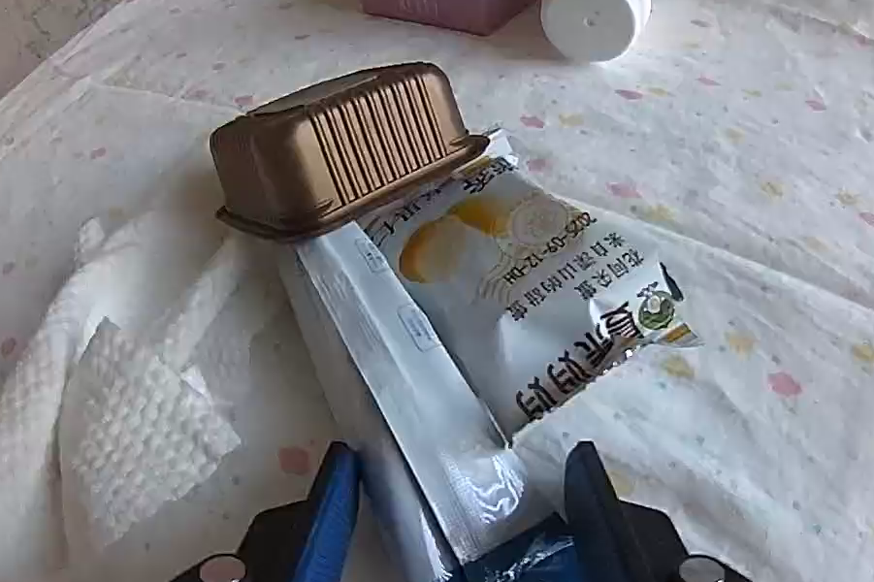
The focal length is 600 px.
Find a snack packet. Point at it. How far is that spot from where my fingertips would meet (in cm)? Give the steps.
Where the fingertips would meet: pixel (463, 477), depth: about 12.9 cm
Snack packet: pixel (533, 288), depth: about 13.0 cm
Ahead = object depth - fingertip depth = 13.0 - 12.9 = 0.1 cm
Right of the fingertips: about 1.5 cm
Down from the fingertips: about -4.2 cm
Distance = sqrt(ahead^2 + right^2 + down^2) = sqrt(0.1^2 + 1.5^2 + (-4.2)^2) = 4.5 cm
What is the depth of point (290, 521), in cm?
9.2
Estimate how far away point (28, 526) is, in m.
0.097
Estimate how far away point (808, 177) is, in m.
0.181
